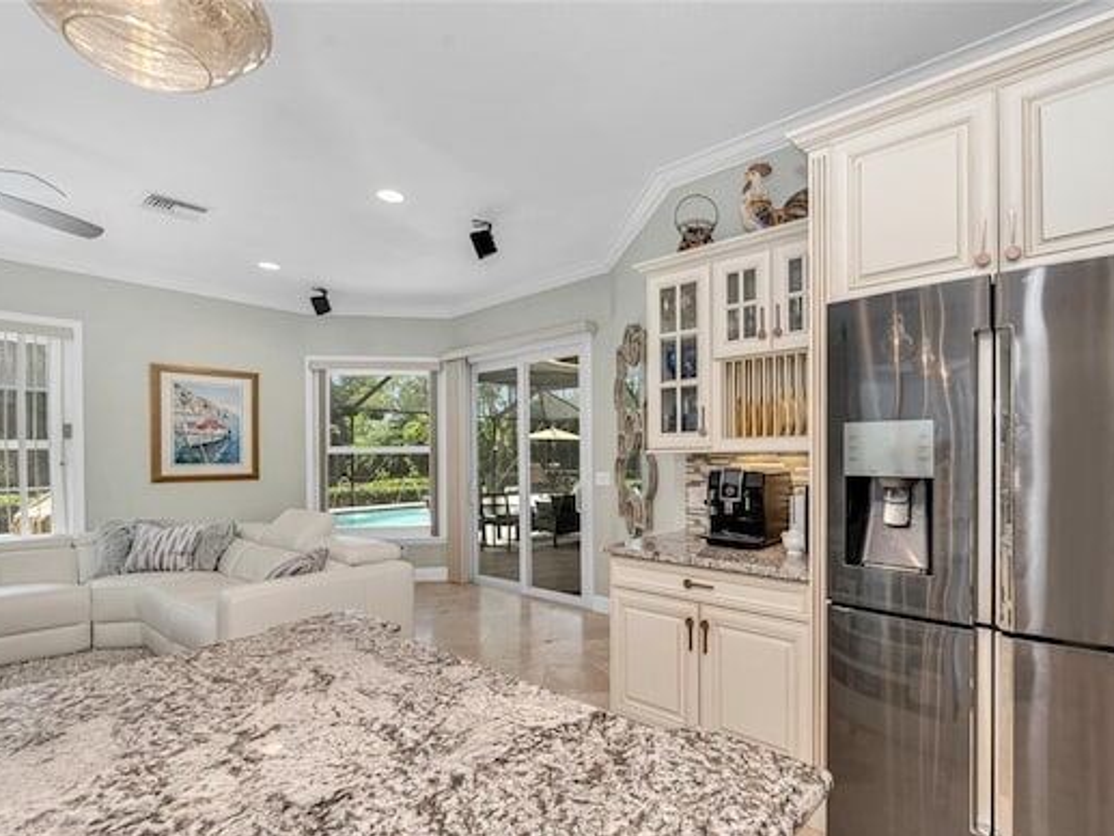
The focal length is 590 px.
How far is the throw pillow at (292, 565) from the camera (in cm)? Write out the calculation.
Endpoints: (265, 575), (327, 562)
Real size ~ 36.5 cm
Apparent size = sqrt((327 - 265)**2 + (575 - 562)**2) = 63 px
Distance from the camera = focal length * real size / apparent size = 590 * 36.5 / 63 = 341.8 cm
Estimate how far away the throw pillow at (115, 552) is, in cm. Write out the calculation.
Endpoints: (114, 520), (111, 575)
Real size ~ 38.1 cm
Apparent size = sqrt((114 - 111)**2 + (575 - 520)**2) = 55 px
Distance from the camera = focal length * real size / apparent size = 590 * 38.1 / 55 = 408.7 cm
